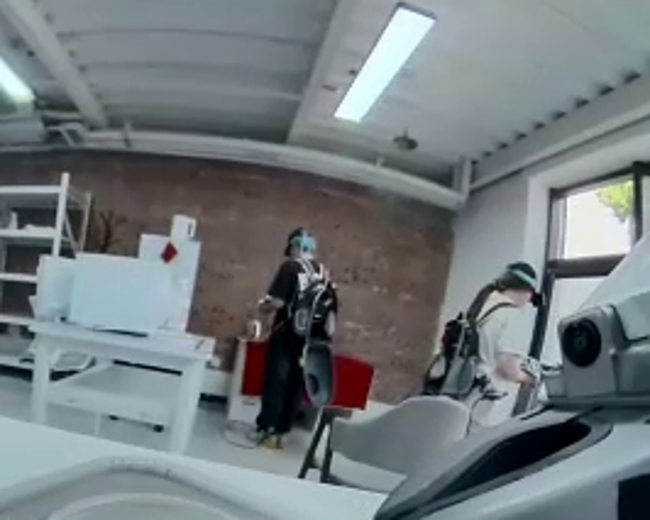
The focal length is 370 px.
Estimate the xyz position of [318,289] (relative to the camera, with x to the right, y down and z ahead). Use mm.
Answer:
(-39, 198, 2707)

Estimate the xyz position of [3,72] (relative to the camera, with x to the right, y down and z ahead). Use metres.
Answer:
(-2.069, -1.630, 2.108)

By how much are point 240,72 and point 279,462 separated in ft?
10.164

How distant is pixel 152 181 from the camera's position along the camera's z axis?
3764 mm

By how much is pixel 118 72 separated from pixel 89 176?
1.215m

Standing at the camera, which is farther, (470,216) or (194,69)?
(470,216)

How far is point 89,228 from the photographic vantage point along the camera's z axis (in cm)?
347.5

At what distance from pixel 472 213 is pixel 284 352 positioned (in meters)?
2.773

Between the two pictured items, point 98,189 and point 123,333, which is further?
point 98,189

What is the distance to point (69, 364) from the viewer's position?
230.1 cm

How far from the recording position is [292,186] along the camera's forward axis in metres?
4.162

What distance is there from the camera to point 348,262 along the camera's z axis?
165.32 inches

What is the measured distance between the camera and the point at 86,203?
3447 millimetres

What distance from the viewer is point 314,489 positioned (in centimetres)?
30.0

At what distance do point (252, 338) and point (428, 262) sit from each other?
2.208m

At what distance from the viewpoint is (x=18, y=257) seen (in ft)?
10.294

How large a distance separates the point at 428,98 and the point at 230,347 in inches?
112.92

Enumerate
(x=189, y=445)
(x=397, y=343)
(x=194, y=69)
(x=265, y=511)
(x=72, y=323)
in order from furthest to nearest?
(x=397, y=343)
(x=194, y=69)
(x=189, y=445)
(x=72, y=323)
(x=265, y=511)

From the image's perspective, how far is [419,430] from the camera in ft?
3.791

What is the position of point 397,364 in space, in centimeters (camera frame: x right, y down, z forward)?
(81.9, 108.5, 421.2)

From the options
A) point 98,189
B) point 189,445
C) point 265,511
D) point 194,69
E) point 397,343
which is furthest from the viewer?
point 397,343

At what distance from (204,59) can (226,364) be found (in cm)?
281.2

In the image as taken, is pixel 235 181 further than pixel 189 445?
Yes
